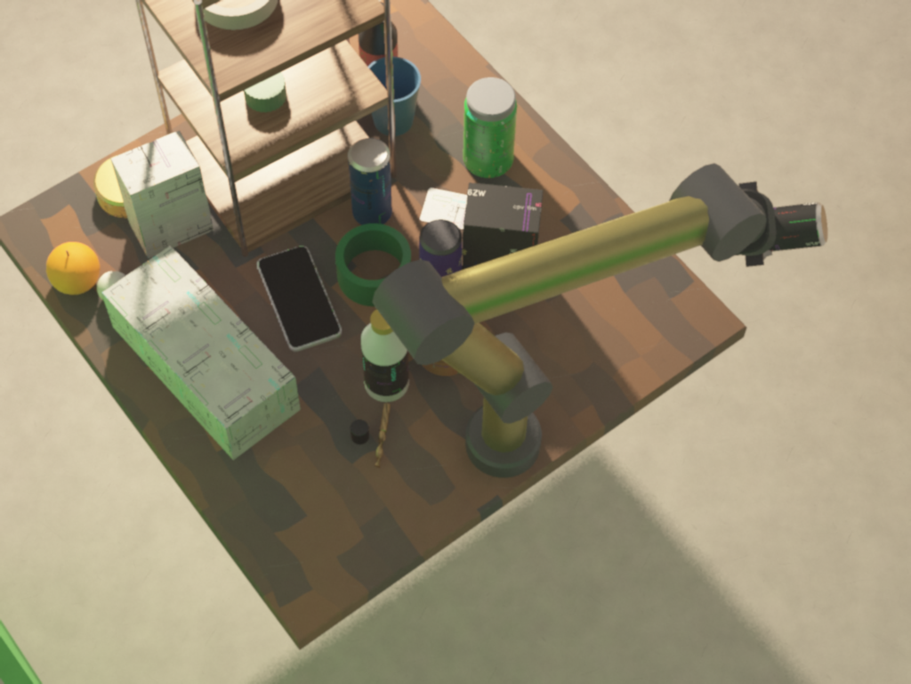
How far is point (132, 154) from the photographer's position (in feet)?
6.659

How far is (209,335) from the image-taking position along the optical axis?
197.0 cm

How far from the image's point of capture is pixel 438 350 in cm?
158.8

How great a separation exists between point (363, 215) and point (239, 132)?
20.7 cm

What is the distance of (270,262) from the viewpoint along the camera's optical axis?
2115 mm

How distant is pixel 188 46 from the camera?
1.877 meters

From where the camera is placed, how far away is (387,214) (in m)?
2.138

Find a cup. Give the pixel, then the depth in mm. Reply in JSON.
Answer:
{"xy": [402, 93], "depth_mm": 2228}

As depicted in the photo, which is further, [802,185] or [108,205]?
[802,185]

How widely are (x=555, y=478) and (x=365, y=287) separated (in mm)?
965

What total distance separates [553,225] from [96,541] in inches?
45.00

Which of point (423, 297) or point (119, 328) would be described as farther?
point (119, 328)

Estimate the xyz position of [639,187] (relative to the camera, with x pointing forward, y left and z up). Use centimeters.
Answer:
(323.2, -36.6, 30.7)

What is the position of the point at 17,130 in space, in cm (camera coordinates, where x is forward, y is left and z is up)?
(328.5, 88.7, 42.8)

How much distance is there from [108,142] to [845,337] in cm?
150.3

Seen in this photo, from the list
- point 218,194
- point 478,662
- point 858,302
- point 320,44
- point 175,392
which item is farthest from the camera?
point 858,302

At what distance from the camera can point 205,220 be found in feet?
6.954

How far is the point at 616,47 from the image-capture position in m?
3.408
